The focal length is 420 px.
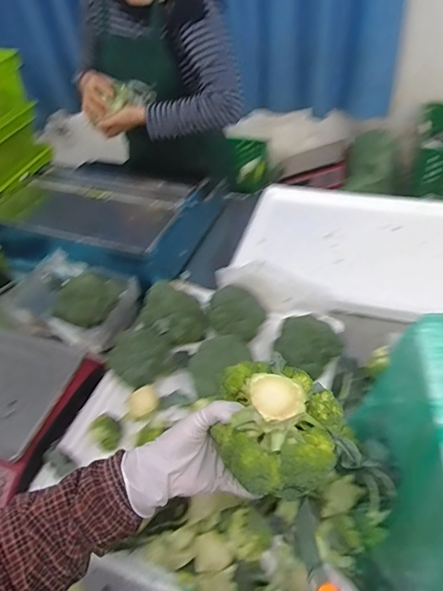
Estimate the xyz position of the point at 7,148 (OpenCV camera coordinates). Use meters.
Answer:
(-0.609, -0.419, 1.186)

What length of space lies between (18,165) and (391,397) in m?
1.189

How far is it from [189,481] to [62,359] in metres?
0.420

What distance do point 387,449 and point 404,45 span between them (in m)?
1.517

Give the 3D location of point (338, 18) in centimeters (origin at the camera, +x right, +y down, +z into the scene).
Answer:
(42.9, -101.8, 152.9)

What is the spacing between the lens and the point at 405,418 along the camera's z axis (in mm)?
572

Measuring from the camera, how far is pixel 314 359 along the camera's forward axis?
2.435ft

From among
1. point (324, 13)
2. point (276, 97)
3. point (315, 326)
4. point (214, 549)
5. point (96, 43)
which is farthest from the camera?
point (276, 97)

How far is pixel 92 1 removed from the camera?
104.3 cm

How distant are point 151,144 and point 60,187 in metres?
0.361

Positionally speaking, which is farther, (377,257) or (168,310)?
(377,257)

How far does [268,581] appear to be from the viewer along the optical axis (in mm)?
545

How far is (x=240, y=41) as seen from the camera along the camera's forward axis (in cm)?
162.0

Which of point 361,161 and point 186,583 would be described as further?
point 361,161

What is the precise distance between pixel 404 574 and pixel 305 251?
69.8 centimetres

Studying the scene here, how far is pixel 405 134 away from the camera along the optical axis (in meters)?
1.724

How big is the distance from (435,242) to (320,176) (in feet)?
2.690

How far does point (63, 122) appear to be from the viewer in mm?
1931

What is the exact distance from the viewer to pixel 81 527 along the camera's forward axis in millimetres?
382

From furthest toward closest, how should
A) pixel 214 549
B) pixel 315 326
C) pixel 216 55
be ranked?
pixel 216 55 → pixel 315 326 → pixel 214 549

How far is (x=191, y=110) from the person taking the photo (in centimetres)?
100.9

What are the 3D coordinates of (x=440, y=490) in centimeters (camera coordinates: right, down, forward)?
(23.0, 20.4, 43.7)
